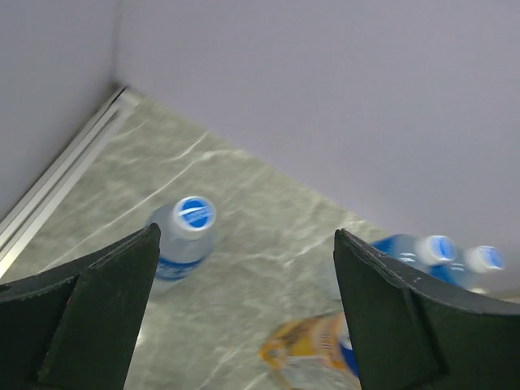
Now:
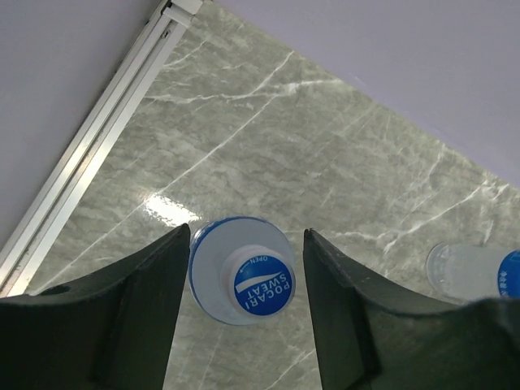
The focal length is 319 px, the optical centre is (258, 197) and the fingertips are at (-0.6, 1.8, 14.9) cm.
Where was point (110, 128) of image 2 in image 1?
[67, 179]
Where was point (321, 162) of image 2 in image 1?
[232, 204]
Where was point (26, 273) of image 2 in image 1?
out of view
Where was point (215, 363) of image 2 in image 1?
[155, 366]
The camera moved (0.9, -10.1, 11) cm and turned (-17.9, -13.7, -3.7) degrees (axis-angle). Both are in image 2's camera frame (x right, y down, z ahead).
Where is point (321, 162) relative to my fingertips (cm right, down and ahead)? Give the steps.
Match in image 1: (232, 204)
Lens distortion: small
With the camera's turn undone = (232, 204) rotated by (17.9, 13.7, 3.7) degrees = (313, 102)
Shift in y = 102 - 162 = -60 px
Pixels from centre = 102 - 197 = -95 px
Depth = (focal length * move down - pixels from centre * move ahead) / shift = (319 * (-10.1) - (-95) * 11) / (-60) = (-3221.9 - (-1045)) / (-60) = -2176.9 / (-60) = 36.3 cm
Right of the camera = (x - centre x) * depth / focal length = (321 - 258) * 36.3 / 319 = 7.2 cm
Down from the camera = (y - centre y) * depth / focal length = (162 - 197) * 36.3 / 319 = -4.0 cm
Offset = (right, down, depth) - fingertips = (7.2, -4.0, 36.3) - (-0.6, 1.8, 14.9) = (7.8, -5.8, 21.4) cm
Between the fingers? no
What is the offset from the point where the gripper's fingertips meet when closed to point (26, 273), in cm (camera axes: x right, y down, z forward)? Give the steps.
Match in image 1: out of view, so can't triangulate
Depth: about 29.7 cm
Right of the camera: about -22.0 cm
Down from the camera: about 7.2 cm
Offset = (right, down, depth) - fingertips = (-22.0, 7.2, 29.7) - (-0.6, 1.8, 14.9) = (-21.4, 5.4, 14.8) cm
Between the fingers? no
